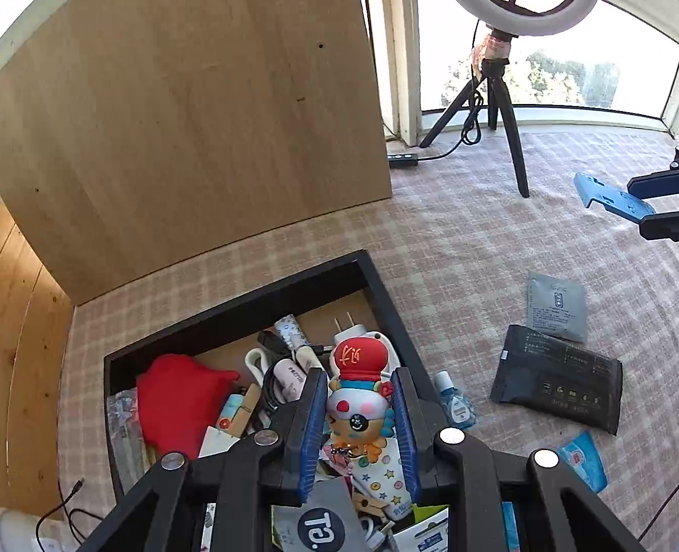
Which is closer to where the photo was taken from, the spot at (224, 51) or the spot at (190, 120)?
the spot at (224, 51)
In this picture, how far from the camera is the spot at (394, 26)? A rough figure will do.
roughly 30 cm
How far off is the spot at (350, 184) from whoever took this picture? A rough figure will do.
roughly 37 cm
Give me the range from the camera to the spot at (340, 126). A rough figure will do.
roughly 32 cm
